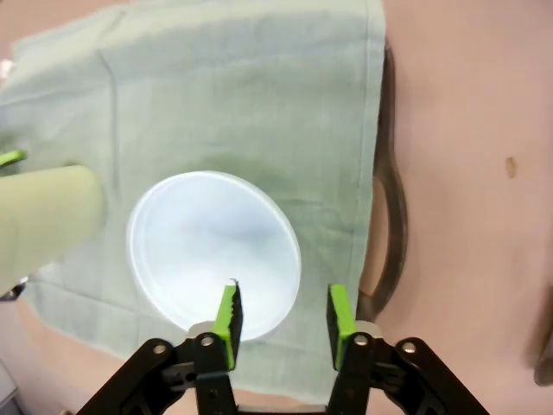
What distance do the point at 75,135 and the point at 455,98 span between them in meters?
0.320

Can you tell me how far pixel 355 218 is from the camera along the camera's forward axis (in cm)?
21.0

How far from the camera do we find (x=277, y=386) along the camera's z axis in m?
0.255

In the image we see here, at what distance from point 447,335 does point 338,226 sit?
130 millimetres

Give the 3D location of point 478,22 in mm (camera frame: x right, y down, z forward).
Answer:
(135, -126, 141)

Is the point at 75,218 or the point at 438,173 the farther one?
the point at 75,218

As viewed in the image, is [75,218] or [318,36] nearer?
[318,36]

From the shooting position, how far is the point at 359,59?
17.5 cm

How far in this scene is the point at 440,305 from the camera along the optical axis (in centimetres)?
20.8

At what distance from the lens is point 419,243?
20.1 centimetres

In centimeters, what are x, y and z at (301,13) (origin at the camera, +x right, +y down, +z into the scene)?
(2.1, -12.9, 17.0)

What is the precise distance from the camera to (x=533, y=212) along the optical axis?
0.545ft

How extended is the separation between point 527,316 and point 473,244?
0.306ft

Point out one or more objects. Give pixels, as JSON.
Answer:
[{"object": "bowl", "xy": [212, 246]}]

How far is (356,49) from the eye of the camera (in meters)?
0.173

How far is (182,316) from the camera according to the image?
0.232 m

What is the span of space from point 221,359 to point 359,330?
5.0cm
